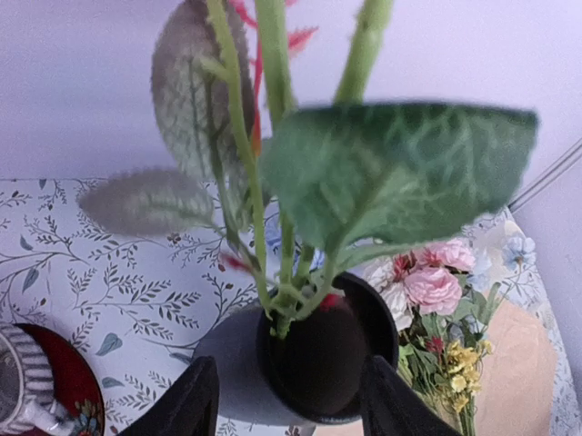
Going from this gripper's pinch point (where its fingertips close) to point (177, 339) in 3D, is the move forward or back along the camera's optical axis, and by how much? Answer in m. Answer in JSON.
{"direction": "forward", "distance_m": 0.193}

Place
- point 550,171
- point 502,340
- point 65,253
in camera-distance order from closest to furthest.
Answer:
1. point 65,253
2. point 502,340
3. point 550,171

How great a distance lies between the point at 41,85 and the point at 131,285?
0.229m

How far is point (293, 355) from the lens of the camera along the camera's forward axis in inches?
4.70

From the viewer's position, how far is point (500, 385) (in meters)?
0.372

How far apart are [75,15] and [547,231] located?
3.277ft

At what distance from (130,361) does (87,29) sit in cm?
31.0

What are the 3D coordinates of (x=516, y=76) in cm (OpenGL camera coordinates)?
(33.0, 19.9, -33.3)

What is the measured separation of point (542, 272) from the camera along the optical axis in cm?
63.4

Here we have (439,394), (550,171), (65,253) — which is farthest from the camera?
(550,171)

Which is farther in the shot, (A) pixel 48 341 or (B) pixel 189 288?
(B) pixel 189 288

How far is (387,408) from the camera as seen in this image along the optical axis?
0.066 m

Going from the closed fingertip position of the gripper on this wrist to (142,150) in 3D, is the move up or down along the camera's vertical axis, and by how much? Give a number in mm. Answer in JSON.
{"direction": "up", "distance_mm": 126}

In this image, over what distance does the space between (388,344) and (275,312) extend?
0.060 metres

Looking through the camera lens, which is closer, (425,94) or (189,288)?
(189,288)

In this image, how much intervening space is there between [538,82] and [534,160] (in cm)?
28.8

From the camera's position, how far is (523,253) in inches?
14.65

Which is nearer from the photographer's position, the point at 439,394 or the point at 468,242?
the point at 439,394

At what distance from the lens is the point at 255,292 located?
1.131 ft

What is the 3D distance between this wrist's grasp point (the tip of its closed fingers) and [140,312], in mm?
252

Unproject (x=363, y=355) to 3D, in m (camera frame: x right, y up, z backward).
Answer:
(0.035, -0.065, -0.130)

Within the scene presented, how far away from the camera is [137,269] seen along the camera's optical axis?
310 millimetres

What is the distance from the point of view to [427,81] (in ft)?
1.083

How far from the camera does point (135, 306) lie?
0.288m

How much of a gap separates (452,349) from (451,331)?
2.9 centimetres

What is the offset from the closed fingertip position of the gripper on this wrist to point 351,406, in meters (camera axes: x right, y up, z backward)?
(0.026, -0.029, -0.017)

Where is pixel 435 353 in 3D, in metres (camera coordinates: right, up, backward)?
(0.176, -0.167, -0.317)
